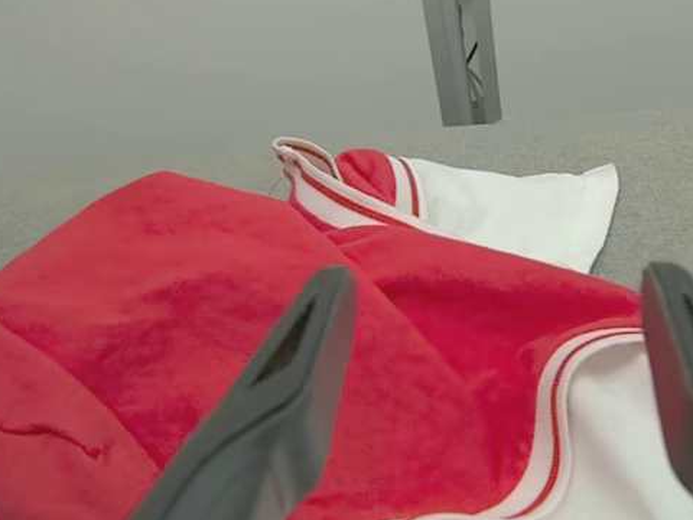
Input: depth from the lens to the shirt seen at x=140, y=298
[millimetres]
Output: Roughly 231 millimetres.
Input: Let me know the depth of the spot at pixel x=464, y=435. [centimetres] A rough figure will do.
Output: Approximately 21 centimetres.
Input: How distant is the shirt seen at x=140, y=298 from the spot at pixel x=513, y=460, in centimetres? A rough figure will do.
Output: 12 centimetres or so.
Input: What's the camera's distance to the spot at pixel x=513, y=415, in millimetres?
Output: The depth is 216 millimetres.
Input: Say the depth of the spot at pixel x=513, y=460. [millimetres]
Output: 204 millimetres, roughly.
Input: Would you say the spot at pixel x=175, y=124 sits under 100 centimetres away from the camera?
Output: yes
